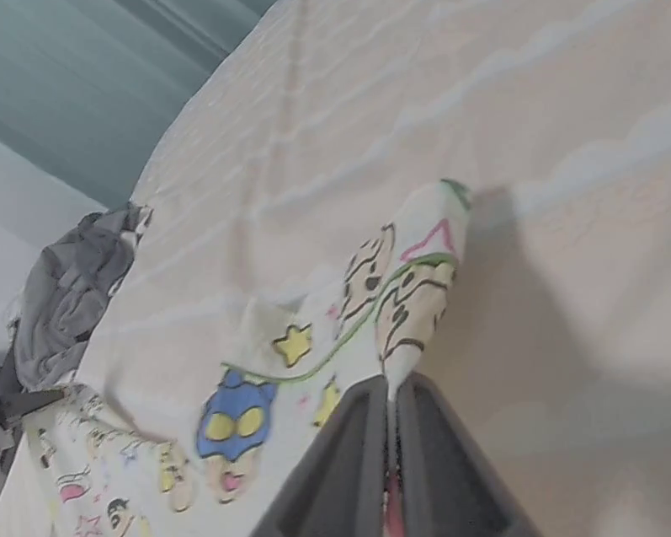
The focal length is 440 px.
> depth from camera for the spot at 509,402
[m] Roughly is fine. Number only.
0.11
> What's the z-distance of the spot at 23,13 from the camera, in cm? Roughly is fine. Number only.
136
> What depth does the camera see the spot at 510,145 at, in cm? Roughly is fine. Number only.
15
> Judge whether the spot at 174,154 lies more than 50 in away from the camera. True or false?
False.
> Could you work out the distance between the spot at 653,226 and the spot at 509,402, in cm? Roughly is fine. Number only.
6
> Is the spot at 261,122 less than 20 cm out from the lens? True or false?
False.
